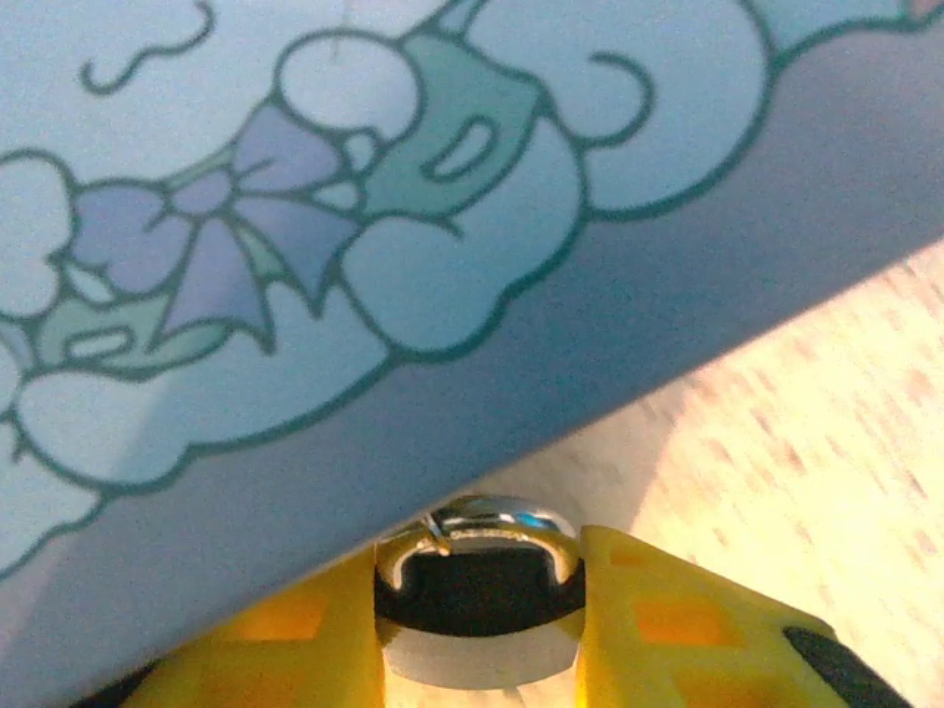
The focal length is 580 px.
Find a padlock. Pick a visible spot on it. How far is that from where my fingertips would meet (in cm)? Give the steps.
Where the fingertips would meet: pixel (479, 564), depth ≈ 9.3 cm
Padlock: pixel (480, 601), depth ≈ 7.6 cm
Ahead = object depth − fingertip depth = 7.6 − 9.3 = -1.7 cm
Right of the fingertips ≈ 0.0 cm
Down from the fingertips ≈ -0.1 cm
Distance = √(ahead² + right² + down²) = √((-1.7)² + 0.0² + (-0.1)²) = 1.7 cm
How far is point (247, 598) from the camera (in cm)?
3.6
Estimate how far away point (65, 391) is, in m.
0.04
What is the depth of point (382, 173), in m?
0.04
